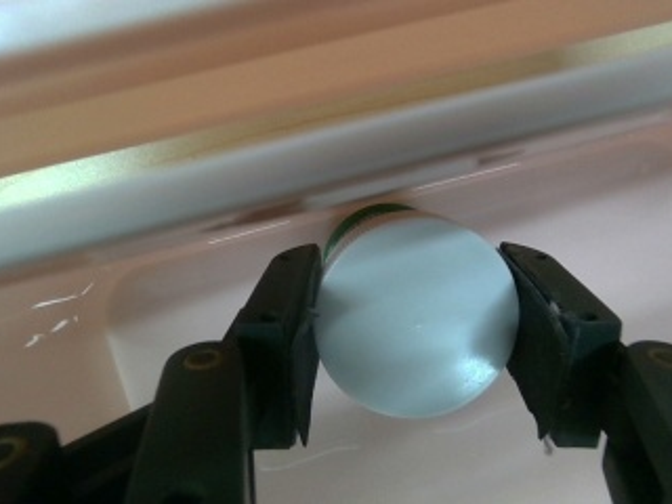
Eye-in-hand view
Do you know how wide the pale round-ended cylinder at (414, 316) is? Reply in plain English.
It measures about 1.6 inches.
I want to know how far the pale round-ended cylinder at (414, 316) is from the camera. Reply in plain English.
About 3.5 inches.
